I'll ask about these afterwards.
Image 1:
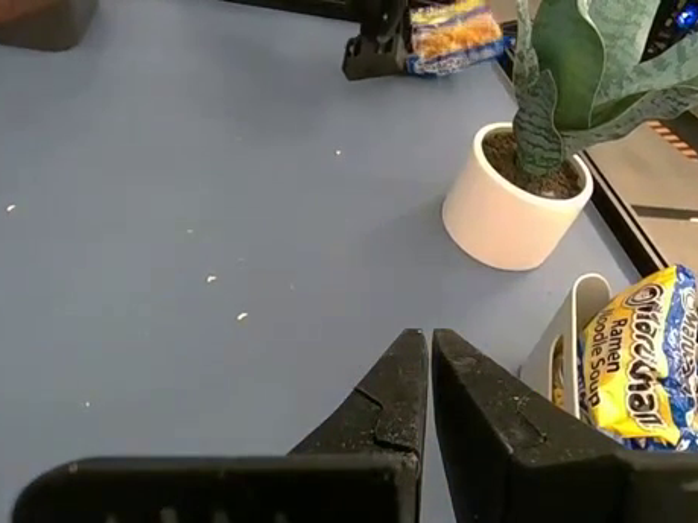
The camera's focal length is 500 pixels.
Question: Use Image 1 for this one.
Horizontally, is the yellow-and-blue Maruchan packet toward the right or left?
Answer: right

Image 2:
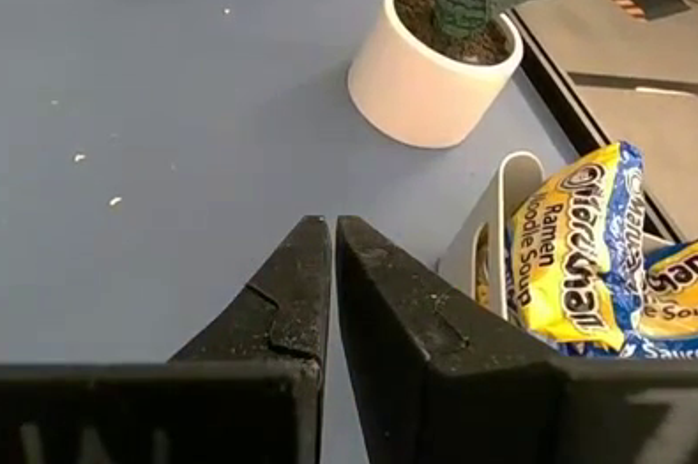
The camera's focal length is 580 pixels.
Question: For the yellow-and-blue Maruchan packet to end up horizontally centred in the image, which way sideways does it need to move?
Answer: left

